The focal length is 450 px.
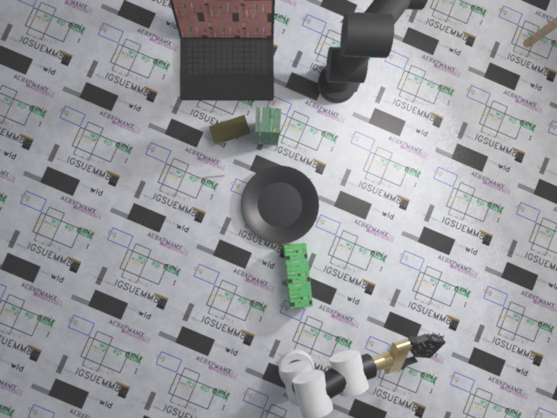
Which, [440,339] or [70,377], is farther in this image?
[70,377]

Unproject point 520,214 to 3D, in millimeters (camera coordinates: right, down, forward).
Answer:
(820, 18, 1516)

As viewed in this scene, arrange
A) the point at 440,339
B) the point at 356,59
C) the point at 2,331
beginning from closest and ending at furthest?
the point at 356,59 → the point at 440,339 → the point at 2,331

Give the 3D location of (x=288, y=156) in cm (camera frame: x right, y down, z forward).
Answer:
(3.4, -17.6, 149.6)

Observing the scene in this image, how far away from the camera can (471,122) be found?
1525 millimetres

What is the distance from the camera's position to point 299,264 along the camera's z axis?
1.407 meters

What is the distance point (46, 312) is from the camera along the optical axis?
56.74 inches

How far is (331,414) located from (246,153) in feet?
2.959

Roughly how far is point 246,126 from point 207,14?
1.180 ft

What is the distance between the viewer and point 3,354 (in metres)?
1.430

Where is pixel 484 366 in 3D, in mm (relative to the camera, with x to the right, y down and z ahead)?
(684, 522, 1485)

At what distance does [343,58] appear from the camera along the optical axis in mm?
1207

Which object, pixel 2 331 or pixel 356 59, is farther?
pixel 2 331

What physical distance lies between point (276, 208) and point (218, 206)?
7.62 inches

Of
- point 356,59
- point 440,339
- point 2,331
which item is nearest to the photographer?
point 356,59

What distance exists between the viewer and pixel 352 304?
4.853ft

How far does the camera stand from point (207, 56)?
1489 mm

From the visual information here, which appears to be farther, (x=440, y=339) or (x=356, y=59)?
(x=440, y=339)

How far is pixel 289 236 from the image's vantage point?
146.8 centimetres

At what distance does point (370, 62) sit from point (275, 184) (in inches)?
20.87

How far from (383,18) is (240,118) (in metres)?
0.576

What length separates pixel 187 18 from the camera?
139.4 centimetres

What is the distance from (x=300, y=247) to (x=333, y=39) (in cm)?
71.8
